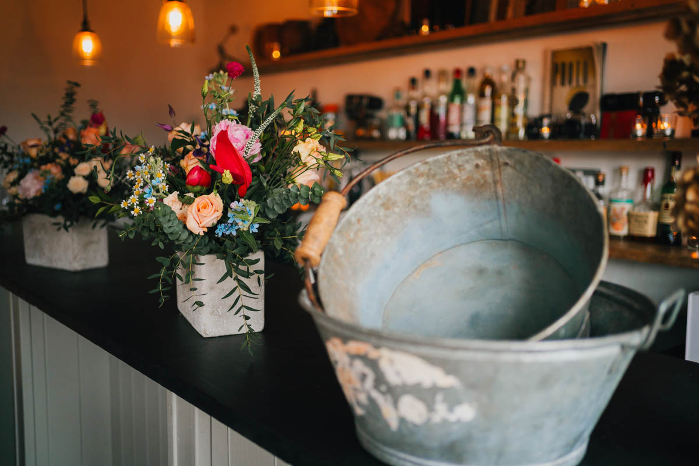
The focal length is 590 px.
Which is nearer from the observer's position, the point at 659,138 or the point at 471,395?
the point at 471,395

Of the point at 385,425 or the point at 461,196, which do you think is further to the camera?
the point at 461,196

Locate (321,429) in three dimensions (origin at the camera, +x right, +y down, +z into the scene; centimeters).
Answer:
(-3, 23, 69)

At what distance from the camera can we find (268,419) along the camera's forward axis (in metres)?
0.72

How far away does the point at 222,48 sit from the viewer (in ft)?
13.3

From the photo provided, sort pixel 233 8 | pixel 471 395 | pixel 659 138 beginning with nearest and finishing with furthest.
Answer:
pixel 471 395 < pixel 659 138 < pixel 233 8

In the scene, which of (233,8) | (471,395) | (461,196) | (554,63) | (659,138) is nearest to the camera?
(471,395)

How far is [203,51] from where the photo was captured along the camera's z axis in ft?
14.1

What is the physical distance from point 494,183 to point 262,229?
50 cm

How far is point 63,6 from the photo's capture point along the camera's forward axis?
3.81 m

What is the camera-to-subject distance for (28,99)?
3.75 meters

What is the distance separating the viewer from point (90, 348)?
5.03ft

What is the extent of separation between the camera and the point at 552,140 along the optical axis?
228 cm

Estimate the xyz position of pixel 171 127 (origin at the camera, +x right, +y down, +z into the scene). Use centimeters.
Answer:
(-32, -19, 106)

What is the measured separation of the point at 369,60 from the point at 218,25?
5.08 ft

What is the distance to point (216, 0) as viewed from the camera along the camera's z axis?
423 centimetres

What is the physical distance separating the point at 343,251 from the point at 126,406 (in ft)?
3.30

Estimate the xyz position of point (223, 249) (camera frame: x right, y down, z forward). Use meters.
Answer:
(-0.22, 0.03, 1.02)

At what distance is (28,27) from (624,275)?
3697mm

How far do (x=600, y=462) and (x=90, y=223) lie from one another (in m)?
1.45

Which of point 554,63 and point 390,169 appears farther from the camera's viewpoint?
point 390,169

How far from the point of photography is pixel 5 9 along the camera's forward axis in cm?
364

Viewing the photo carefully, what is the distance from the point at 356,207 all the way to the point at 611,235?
184 centimetres
